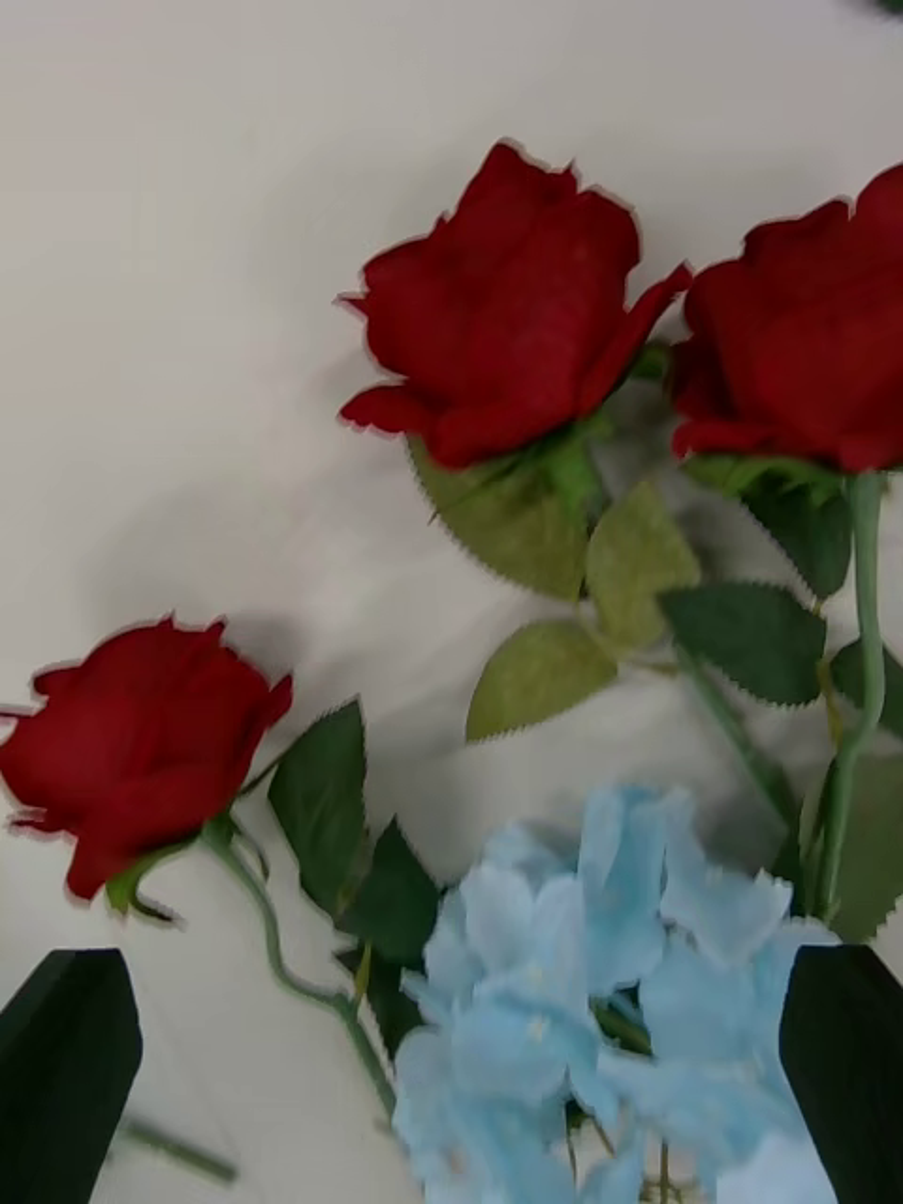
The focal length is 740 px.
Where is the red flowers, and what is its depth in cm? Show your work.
Pixel: (499, 313)
Edges: (383, 430), (617, 203)
Apparent size = sqrt((617 - 383)^2 + (430 - 203)^2) = 326 px
Physical size ≈ 7.4 cm
Depth = focal length * physical size / apparent size = 740 * 7.4 / 326 = 16.8 cm
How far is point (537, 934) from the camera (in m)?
0.211
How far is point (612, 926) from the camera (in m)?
0.216
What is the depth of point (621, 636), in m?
0.216
